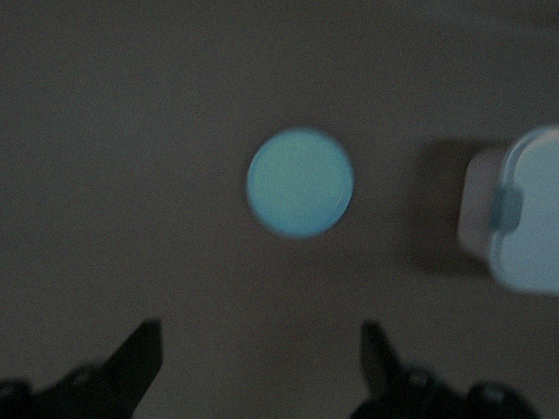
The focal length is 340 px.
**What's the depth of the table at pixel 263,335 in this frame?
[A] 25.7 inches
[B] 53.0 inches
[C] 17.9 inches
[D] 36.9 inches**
A

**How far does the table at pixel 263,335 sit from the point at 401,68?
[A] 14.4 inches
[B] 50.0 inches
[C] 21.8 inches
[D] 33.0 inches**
C

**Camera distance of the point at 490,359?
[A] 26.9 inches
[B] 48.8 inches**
A

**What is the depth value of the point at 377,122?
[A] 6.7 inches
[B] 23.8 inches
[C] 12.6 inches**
B

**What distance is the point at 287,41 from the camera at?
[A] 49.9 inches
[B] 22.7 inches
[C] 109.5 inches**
B

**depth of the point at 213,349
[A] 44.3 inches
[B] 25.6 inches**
B

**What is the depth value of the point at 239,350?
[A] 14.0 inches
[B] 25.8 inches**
B

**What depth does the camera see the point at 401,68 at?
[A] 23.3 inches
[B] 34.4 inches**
A

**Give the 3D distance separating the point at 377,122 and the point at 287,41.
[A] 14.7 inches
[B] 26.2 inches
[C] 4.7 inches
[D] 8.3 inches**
D

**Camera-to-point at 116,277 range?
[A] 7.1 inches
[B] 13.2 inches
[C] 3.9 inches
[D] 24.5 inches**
D

